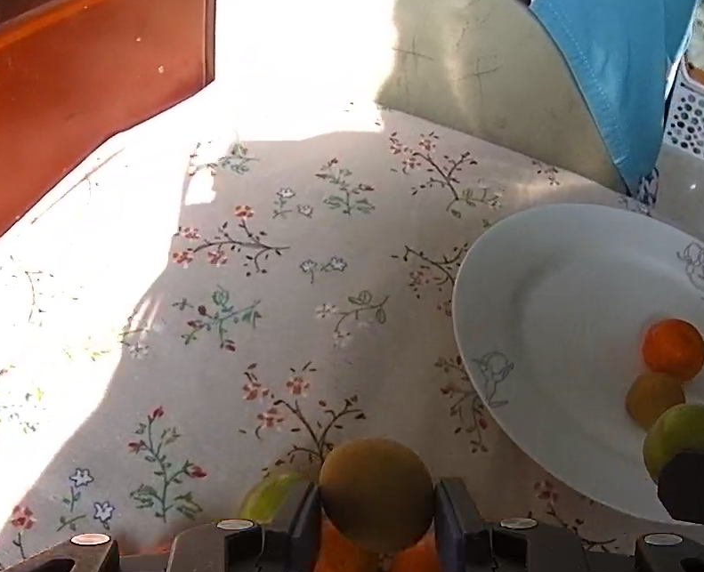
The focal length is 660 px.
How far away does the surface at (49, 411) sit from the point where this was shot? 10.4 in
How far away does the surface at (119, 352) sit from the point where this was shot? 11.5 in
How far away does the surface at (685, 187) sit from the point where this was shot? 44.5 in
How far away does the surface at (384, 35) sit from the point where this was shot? 16.8 in
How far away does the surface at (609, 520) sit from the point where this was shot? 9.9 in
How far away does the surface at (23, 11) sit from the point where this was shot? 11.5 in
